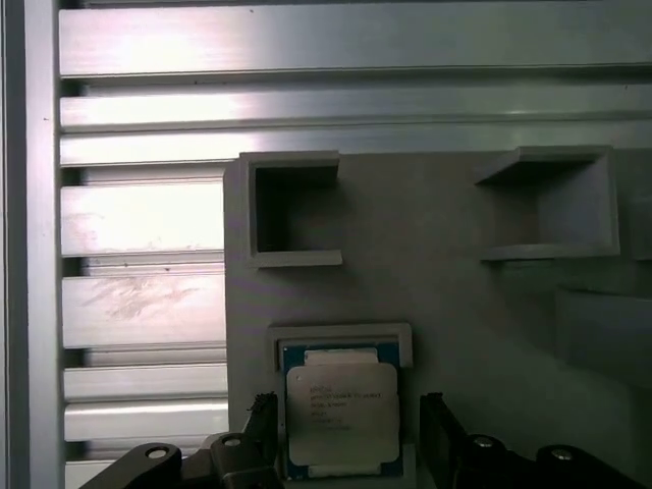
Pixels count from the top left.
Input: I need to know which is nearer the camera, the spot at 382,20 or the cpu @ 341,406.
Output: The cpu @ 341,406.
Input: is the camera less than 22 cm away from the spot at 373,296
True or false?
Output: true
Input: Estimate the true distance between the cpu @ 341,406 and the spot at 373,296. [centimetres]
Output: It's about 4.6 cm.
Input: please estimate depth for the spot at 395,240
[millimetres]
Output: Somewhere near 172 mm.
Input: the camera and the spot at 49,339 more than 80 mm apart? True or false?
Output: true
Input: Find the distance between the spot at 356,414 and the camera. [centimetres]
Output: It's about 15.4 cm away.
